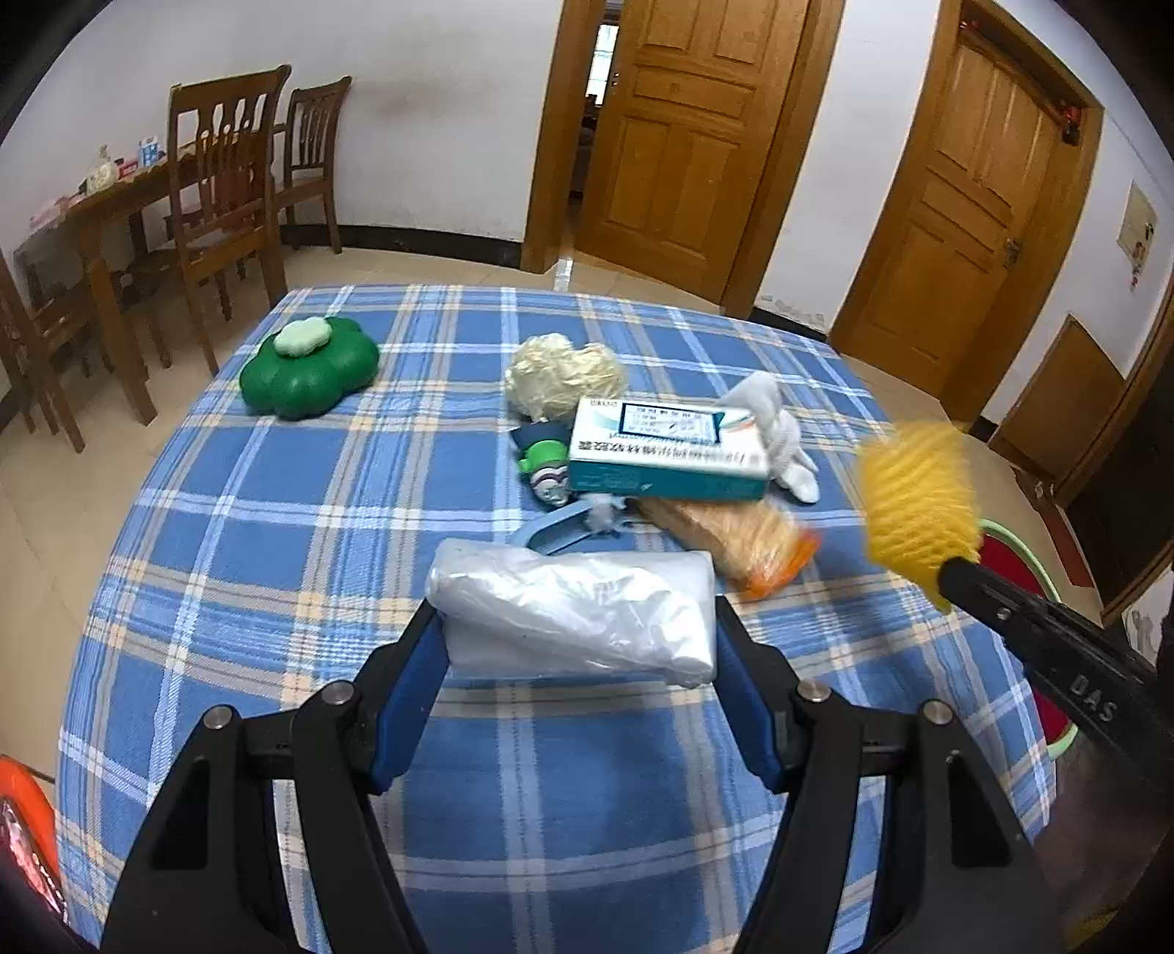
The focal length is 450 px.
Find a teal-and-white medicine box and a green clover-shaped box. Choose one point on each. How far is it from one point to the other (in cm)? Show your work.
Teal-and-white medicine box: pixel (629, 448), depth ≈ 19.5 cm
Green clover-shaped box: pixel (295, 389), depth ≈ 21.8 cm
Offset across the image ≈ 19.0 cm
Depth offset = 21.8 − 19.5 = 2.3 cm
Distance = √(offset across the image² + depth offset²) = √(19.0² + 2.3²) = 19.1 cm
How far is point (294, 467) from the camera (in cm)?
20.8
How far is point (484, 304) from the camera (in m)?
0.355
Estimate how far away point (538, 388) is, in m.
0.230
